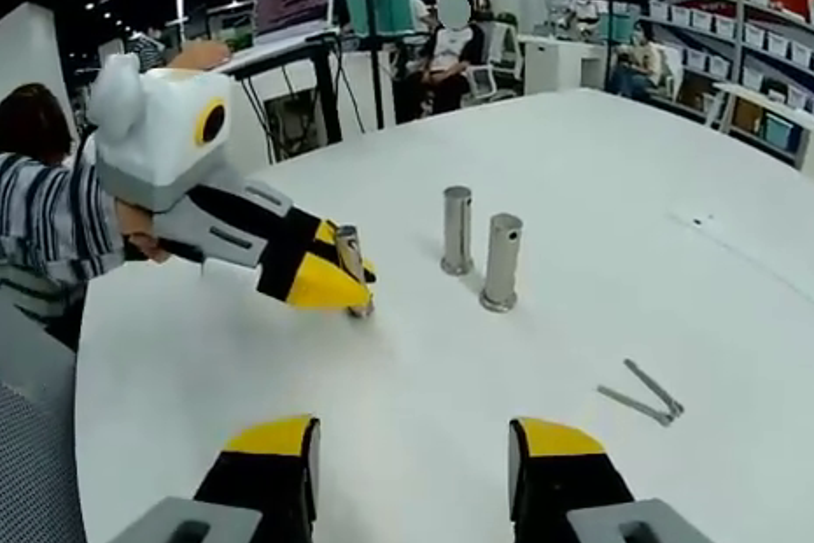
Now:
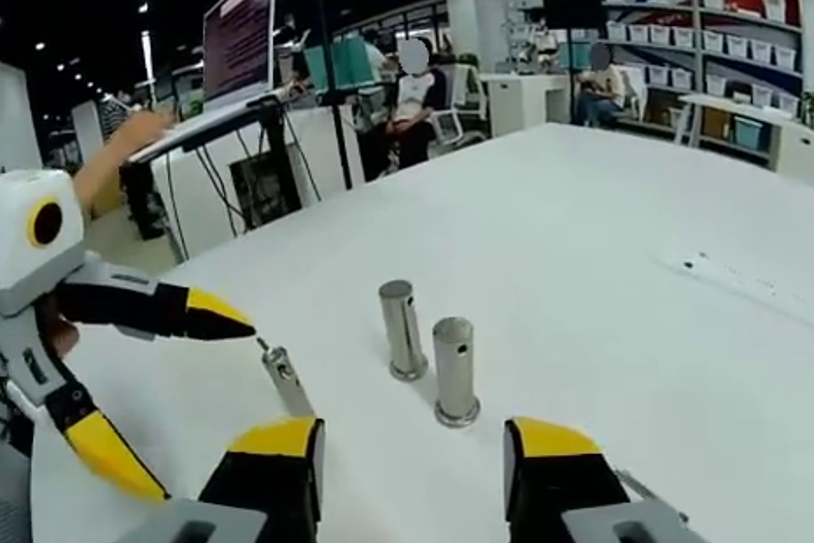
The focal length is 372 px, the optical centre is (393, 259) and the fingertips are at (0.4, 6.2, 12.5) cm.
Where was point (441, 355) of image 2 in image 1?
[493, 243]
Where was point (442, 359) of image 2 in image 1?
[493, 247]
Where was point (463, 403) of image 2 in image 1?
[504, 290]
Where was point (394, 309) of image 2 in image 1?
[454, 208]
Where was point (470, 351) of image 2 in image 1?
[517, 241]
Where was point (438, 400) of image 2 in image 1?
[483, 288]
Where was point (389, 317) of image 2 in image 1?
[449, 216]
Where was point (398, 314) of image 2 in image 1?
[457, 213]
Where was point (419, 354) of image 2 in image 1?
[467, 254]
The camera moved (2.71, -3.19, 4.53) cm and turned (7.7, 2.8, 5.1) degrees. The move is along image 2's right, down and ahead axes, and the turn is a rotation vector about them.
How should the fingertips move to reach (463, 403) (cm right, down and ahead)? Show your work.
Same point in image 1: (504, 290)
Lens distortion: too large to triangulate
Depth by eye ≈ 18.9 cm
Right of the camera ≈ 3.8 cm
Down from the camera ≈ 7.8 cm
Offset = (right, down, depth) - fingertips = (3.8, 7.8, 18.9) - (0.4, 6.2, 12.5) = (3.4, 1.6, 6.4) cm
Would closing now pinch that exact spot? no
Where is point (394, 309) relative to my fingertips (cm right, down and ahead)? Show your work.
Same point in image 1: (454, 208)
Lens distortion: small
Without the rotation = (454, 208) rotated by (-7.7, -2.8, -5.1) degrees = (432, 254)
Disparity in y = 254 - 309 = -55 px
Pixels from centre = 254 - 259 = -5 px
Depth = (focal length · move down - pixels from centre · move ahead) / disparity = (372 · (-3.19) - (-5) · 4.53) / (-55) = (-1186.68 - (-22.65)) / (-55) = -1164.03 / (-55) = 21.2 cm
Right of the camera = (x - centre x) · depth / focal length = (394 - 393) · 21.2 / 372 = 0.1 cm
Down from the camera = (y - centre y) · depth / focal length = (309 - 259) · 21.2 / 372 = 2.8 cm
Offset = (right, down, depth) - fingertips = (0.1, 2.8, 21.2) - (0.4, 6.2, 12.5) = (-0.3, -3.4, 8.7) cm
Would closing now pinch that exact spot? no
